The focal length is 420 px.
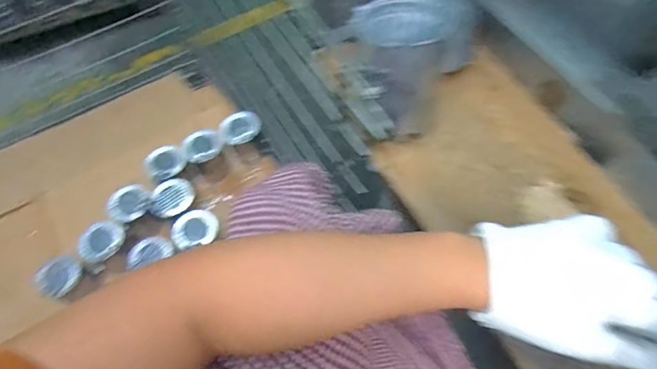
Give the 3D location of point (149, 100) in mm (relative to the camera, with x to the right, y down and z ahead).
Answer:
(-632, -295, 1448)

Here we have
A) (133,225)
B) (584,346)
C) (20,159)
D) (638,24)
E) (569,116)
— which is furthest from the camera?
(20,159)

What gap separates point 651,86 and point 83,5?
5.547 ft

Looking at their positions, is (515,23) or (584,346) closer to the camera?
(584,346)

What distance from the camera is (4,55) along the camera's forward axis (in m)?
1.510

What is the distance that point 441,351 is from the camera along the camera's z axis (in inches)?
19.46

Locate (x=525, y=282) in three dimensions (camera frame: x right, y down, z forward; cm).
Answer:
(13.0, 6.6, 29.2)

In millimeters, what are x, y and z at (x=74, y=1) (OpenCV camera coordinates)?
(-903, -649, 1445)

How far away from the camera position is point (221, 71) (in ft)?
4.064

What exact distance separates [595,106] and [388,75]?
21.8 centimetres

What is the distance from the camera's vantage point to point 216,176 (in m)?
1.042

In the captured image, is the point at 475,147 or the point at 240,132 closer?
the point at 475,147

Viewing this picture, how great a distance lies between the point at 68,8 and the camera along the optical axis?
1.465 metres

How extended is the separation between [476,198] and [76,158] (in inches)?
55.27

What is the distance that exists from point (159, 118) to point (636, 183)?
1375 mm

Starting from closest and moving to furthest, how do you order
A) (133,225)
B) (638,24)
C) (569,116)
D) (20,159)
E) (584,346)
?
(584,346), (638,24), (569,116), (133,225), (20,159)

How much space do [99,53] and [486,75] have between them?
153.4cm

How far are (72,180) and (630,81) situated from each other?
1.516 meters

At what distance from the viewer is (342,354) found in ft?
1.138

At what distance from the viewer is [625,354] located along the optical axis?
281 millimetres

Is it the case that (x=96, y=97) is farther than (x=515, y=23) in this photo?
Yes

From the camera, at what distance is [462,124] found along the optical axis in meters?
0.498

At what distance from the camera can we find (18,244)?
1253 millimetres
